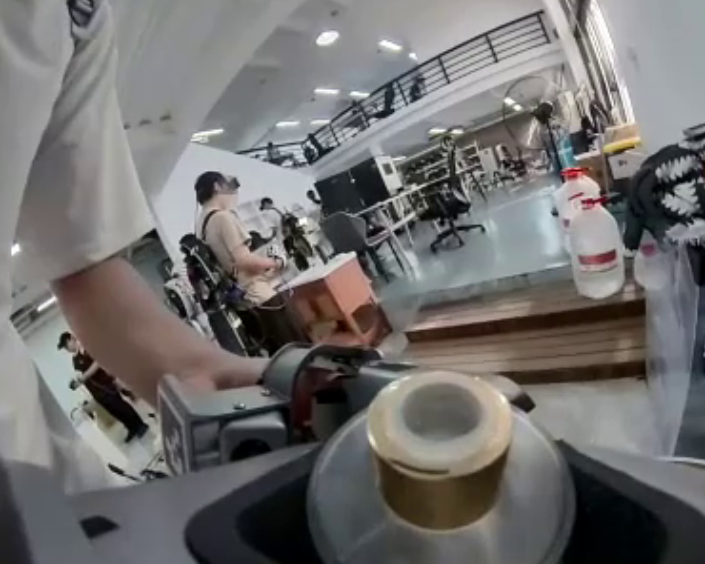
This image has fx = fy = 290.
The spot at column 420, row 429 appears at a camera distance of 70 mm.
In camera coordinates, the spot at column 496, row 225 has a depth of 3086 mm.
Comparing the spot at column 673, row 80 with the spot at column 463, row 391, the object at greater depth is the spot at column 673, row 80.
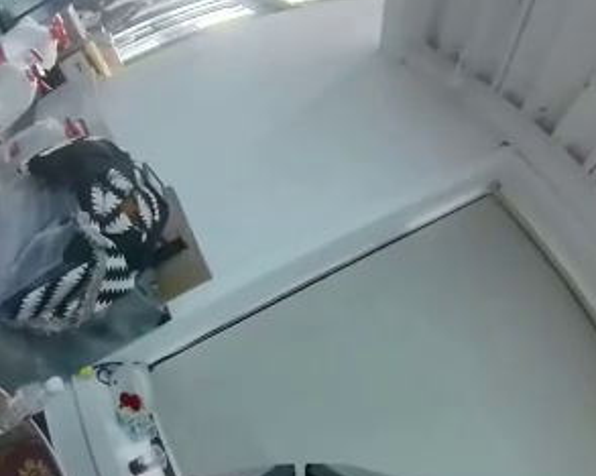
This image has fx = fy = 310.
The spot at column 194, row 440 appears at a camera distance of 1041 mm.
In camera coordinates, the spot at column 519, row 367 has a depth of 1132 mm.
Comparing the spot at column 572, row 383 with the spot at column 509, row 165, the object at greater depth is the spot at column 509, row 165.
